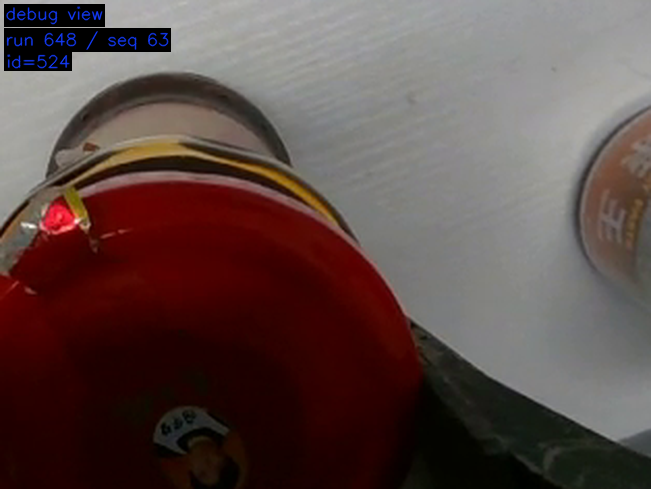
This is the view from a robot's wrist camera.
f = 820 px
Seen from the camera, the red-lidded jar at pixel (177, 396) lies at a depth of 10.4 cm.
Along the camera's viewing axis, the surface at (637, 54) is 23.9 cm out.
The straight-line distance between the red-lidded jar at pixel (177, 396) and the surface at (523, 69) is 16.5 cm.
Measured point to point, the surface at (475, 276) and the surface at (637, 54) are 7.6 cm apart.
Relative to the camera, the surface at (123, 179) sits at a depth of 10.1 cm.
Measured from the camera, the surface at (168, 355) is 10.2 cm away.
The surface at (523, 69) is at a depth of 23.5 cm.
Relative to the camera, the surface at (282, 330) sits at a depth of 10.4 cm.
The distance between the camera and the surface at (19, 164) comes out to 21.8 cm.
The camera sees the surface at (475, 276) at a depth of 25.3 cm.
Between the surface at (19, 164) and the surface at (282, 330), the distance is 14.2 cm.
